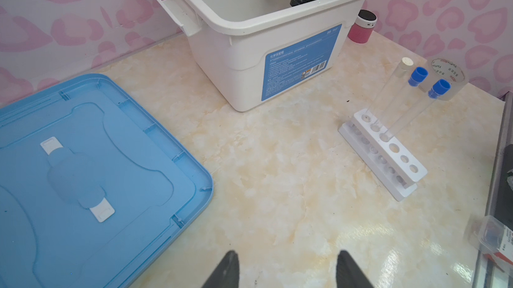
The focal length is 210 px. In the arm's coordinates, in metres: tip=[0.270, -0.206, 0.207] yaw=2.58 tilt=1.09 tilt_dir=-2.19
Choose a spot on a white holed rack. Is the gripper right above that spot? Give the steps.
White holed rack: at (397, 169)
Going straight down, the gripper lands at: (263, 287)
Gap right in the image ≈ 0.199 m
Gap up in the image ≈ 0.143 m
Image right, in the arm's axes = (cos(yaw), sin(yaw)) = (cos(2.58), sin(2.58)) = (-0.846, 0.533)
Image up, in the arm's axes = (-sin(yaw), cos(yaw)) = (-0.533, -0.846)
Move = gap right × image right + gap up × image up = 0.199 × (-0.846, 0.533) + 0.143 × (-0.533, -0.846) = (-0.245, -0.015) m
Goal = tip + move = (0.270, -0.206) + (-0.245, -0.015) = (0.025, -0.221) m
Length of the move = √((-0.245)² + (-0.015)²) = 0.245 m
Lined up (within 0.02 m)? 0.245 ≥ 0.02, so no
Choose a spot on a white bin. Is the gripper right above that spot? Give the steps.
White bin: at (242, 27)
Going straight down, the gripper lands at: (263, 287)
Gap right in the image ≈ -0.046 m
Gap up in the image ≈ 0.230 m
Image right, in the arm's axes = (cos(yaw), sin(yaw)) = (cos(2.58), sin(2.58)) = (-0.846, 0.533)
Image up, in the arm's axes = (-sin(yaw), cos(yaw)) = (-0.533, -0.846)
Move = gap right × image right + gap up × image up = -0.046 × (-0.846, 0.533) + 0.230 × (-0.533, -0.846) = (-0.084, -0.219) m
Goal = tip + move = (0.270, -0.206) + (-0.084, -0.219) = (0.186, -0.425) m
Length of the move = √((-0.084)² + (-0.219)²) = 0.235 m
Lined up (within 0.02 m)? 0.235 ≥ 0.02, so no
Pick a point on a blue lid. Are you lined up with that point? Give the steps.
Blue lid: at (102, 187)
Going straight down, the gripper lands at: (263, 287)
Gap right in the image ≈ -0.230 m
Gap up in the image ≈ 0.110 m
Image right, in the arm's axes = (cos(yaw), sin(yaw)) = (cos(2.58), sin(2.58)) = (-0.846, 0.533)
Image up, in the arm's axes = (-sin(yaw), cos(yaw)) = (-0.533, -0.846)
Move = gap right × image right + gap up × image up = -0.230 × (-0.846, 0.533) + 0.110 × (-0.533, -0.846) = (0.136, -0.216) m
Goal = tip + move = (0.270, -0.206) + (0.136, -0.216) = (0.406, -0.422) m
Length of the move = √(0.136² + (-0.216)²) = 0.255 m
Lined up (within 0.02 m)? 0.255 ≥ 0.02, so no
